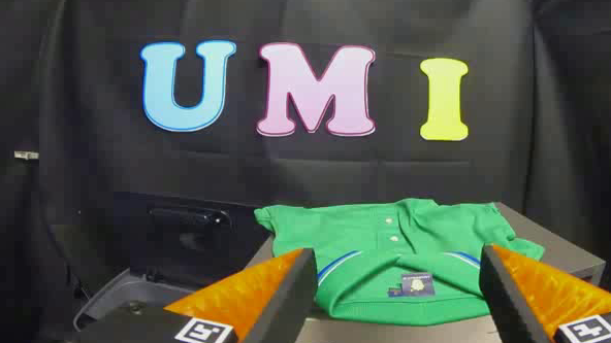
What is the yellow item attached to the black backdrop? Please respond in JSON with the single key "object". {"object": "letter I"}
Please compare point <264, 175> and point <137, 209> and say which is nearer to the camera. Point <137, 209>
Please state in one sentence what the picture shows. A green shirt lies on a flat surface in front of a gripper with orange and black fingers, with a dark container to the left and large colourful letters spelling "UMI" on a black cloth backdrop.
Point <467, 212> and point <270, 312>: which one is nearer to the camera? Point <270, 312>
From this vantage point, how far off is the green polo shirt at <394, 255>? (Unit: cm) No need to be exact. 34 centimeters
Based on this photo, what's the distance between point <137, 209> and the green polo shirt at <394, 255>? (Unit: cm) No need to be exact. 56 centimeters
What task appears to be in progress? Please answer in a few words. Folding or arranging a garment.
